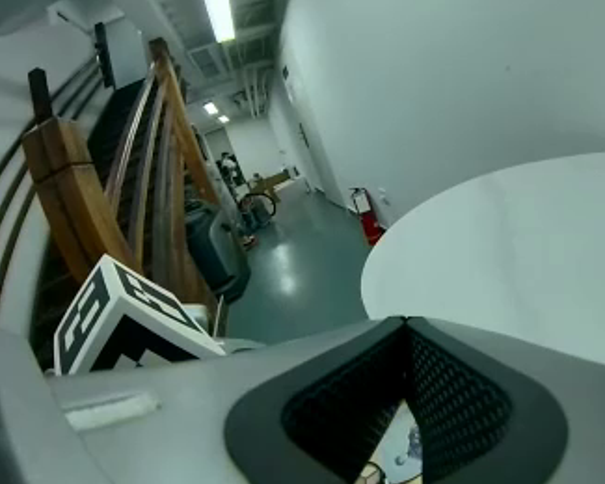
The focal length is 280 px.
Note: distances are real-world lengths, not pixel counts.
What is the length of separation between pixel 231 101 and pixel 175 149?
7.507 feet

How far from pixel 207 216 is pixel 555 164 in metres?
2.25

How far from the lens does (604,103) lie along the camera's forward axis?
280 mm

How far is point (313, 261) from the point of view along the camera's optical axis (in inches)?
93.23

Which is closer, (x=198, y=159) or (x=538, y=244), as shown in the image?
(x=538, y=244)

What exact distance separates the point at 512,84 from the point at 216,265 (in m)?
2.18

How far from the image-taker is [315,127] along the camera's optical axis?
2775 millimetres

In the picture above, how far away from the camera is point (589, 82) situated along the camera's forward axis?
29.1 centimetres

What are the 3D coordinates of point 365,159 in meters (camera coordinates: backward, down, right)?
(-1.770, -0.540, 0.396)

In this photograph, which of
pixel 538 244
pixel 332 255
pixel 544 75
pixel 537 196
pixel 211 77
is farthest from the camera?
pixel 211 77

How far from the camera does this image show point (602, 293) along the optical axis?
0.15m

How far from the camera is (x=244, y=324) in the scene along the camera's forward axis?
1969 millimetres

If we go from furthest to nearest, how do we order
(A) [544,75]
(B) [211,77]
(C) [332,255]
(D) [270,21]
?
(B) [211,77] → (D) [270,21] → (C) [332,255] → (A) [544,75]

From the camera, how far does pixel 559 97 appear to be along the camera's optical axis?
374 mm

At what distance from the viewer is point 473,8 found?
1.525 feet

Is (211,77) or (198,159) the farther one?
(211,77)

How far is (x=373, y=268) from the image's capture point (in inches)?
15.73

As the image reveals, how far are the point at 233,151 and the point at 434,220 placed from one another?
15.068 ft

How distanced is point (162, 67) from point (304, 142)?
6.310 ft

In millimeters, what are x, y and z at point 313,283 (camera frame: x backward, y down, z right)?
(-2044, 292, 72)

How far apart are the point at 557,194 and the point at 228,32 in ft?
10.39

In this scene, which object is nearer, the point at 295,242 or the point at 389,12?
the point at 389,12

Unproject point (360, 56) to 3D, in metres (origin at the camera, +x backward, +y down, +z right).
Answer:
(-1.209, -0.922, 0.234)
